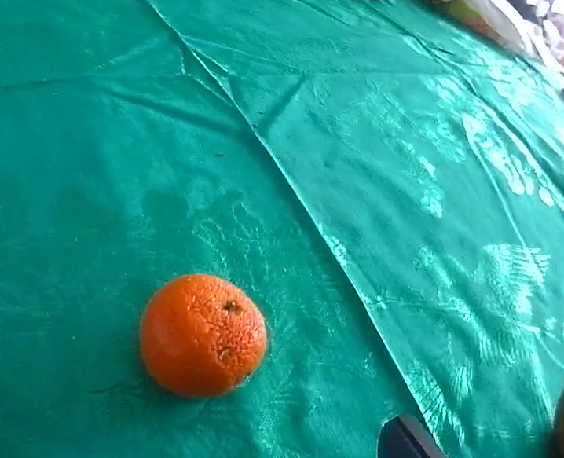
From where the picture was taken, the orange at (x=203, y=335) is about 11.1 centimeters away.
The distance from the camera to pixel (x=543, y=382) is 18.2 centimeters.
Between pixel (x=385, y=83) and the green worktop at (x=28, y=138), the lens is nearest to the green worktop at (x=28, y=138).
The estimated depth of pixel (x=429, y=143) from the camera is 27.3 centimeters.
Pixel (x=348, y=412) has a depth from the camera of 14.0 centimeters.
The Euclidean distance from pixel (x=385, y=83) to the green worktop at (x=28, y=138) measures 22.4 centimeters.
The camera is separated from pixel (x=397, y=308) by 17.6 centimeters.
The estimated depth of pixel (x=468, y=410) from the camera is 15.7 centimeters.
